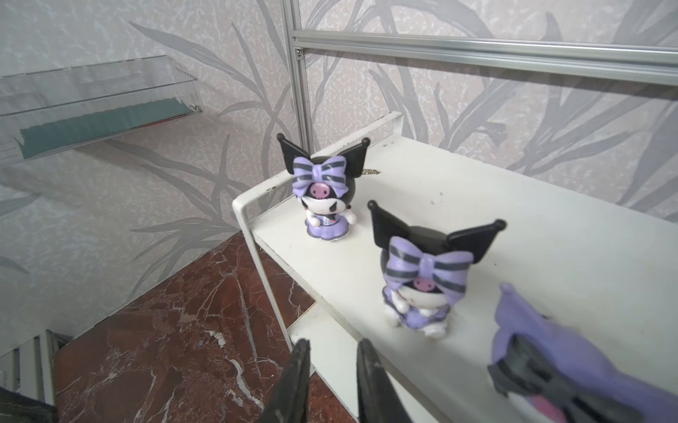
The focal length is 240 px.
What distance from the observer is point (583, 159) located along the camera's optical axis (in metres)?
0.365

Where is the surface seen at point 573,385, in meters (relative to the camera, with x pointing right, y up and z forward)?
(0.071, -0.047, 0.069)

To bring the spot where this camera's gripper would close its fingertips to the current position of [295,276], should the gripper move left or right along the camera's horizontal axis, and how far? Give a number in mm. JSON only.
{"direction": "left", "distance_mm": 22}

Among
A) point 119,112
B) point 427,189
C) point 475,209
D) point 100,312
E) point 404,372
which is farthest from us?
point 100,312

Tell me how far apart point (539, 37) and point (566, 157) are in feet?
0.572

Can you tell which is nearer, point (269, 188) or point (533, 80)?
point (269, 188)

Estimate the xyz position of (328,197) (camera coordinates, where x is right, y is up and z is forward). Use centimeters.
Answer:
(-0.1, 0.8, 13.6)

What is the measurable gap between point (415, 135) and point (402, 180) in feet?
1.224

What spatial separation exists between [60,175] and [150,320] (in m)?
0.301

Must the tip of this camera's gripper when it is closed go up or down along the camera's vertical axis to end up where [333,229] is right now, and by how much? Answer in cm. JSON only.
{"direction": "up", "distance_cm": 4.0}

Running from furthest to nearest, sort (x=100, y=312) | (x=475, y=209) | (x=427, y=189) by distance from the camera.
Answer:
(x=100, y=312), (x=427, y=189), (x=475, y=209)

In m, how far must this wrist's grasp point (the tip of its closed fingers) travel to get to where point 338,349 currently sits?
0.209

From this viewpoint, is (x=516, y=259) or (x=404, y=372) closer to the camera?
(x=404, y=372)

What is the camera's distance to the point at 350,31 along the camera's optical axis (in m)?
0.517

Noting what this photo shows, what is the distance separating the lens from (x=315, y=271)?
0.148m

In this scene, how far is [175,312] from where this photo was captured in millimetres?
505

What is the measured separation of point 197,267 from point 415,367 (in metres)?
0.603

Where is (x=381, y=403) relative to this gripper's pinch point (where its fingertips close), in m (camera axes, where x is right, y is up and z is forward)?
(0.014, 0.004, -0.032)

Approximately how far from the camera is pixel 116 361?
0.440 meters

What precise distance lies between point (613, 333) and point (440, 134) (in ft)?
1.460

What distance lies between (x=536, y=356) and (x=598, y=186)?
464 mm

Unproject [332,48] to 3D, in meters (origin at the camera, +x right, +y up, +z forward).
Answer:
(0.006, 0.347, 0.537)

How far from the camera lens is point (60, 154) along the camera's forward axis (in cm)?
41.3

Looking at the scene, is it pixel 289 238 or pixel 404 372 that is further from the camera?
pixel 289 238

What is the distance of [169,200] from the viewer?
1.863 ft

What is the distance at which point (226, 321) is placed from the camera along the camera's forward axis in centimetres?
48.3

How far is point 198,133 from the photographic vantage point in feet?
1.830
